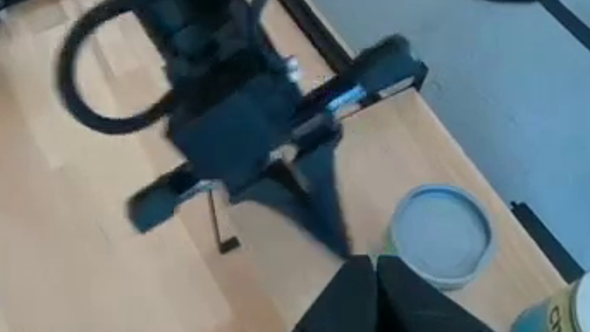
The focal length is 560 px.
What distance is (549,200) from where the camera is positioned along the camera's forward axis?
1538mm

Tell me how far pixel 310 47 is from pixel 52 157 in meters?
0.324

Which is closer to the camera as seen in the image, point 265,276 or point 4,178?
point 265,276

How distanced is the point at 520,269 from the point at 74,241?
1.375ft

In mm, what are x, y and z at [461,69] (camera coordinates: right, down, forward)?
(529, -303, 1756)

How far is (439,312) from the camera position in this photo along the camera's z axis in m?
0.077

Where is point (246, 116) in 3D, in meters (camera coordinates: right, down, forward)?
(-0.022, -0.023, 0.256)

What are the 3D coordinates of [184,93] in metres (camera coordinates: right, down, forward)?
(-0.052, -0.034, 0.267)

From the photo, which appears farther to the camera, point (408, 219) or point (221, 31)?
point (408, 219)

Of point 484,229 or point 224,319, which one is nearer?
point 484,229

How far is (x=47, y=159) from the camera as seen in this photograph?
0.607m

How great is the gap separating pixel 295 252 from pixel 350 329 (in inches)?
13.40

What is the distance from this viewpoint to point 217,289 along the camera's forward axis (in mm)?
542

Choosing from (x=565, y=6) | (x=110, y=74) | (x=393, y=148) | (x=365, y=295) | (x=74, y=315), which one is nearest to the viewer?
(x=365, y=295)

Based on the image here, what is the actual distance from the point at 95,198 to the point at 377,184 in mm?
312

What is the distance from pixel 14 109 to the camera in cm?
63.7

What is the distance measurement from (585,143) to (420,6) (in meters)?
0.696

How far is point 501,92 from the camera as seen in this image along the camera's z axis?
1.718 metres

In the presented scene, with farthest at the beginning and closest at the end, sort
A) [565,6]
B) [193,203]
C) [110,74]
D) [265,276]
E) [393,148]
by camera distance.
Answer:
1. [565,6]
2. [110,74]
3. [193,203]
4. [393,148]
5. [265,276]

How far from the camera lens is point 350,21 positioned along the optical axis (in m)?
1.846

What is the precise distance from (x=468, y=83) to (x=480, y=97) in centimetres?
6.0

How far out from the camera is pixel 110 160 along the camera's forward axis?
23.95 inches

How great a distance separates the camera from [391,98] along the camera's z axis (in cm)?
47.6
